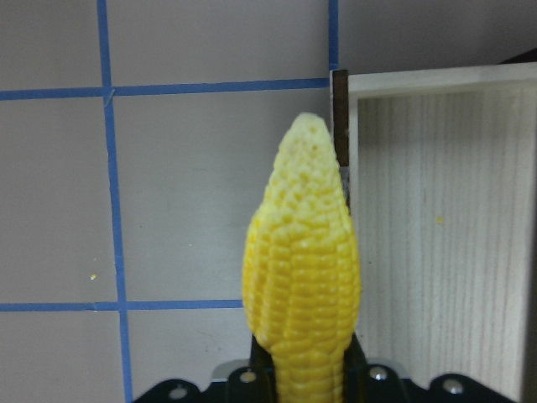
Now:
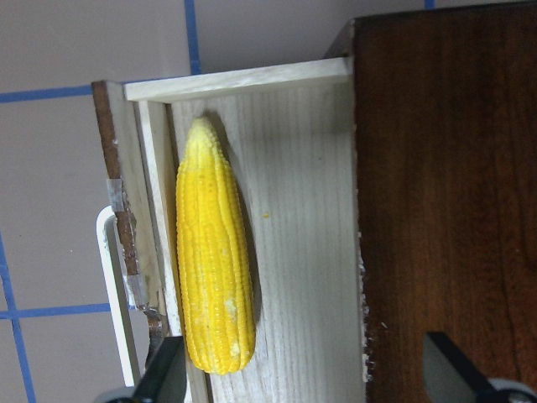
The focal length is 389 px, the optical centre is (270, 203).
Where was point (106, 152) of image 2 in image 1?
[336, 139]
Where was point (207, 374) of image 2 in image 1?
hidden
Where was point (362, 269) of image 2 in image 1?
out of view
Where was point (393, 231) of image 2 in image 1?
out of view
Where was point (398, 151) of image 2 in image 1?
out of view
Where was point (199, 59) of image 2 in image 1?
[338, 62]
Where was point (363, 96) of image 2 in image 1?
out of view
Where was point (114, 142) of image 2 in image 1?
[347, 130]
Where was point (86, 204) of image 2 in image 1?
[210, 199]
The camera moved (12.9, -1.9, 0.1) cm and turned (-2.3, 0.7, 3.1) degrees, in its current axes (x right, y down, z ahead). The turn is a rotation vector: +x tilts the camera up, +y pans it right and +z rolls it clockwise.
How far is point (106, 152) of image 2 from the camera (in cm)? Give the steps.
In image 1: (336, 139)
Lens distortion: small
With the camera's turn undone = (336, 139) rotated by (2.3, -0.7, -3.1) degrees = (328, 120)
Shift in x = 328 − 106 = 222 px
Pixels from centre = 328 − 270 = 58 px
Depth = (focal length × move right − pixels from centre × move ahead) ÷ shift = (389 × 12.9 − 58 × 0.1) ÷ 222 = (5018.1 − 5.8) ÷ 222 = 5012.3 ÷ 222 = 22.6 cm
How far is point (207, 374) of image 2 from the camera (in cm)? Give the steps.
In image 1: hidden, so can't triangulate
Depth by eye ≈ 33.1 cm
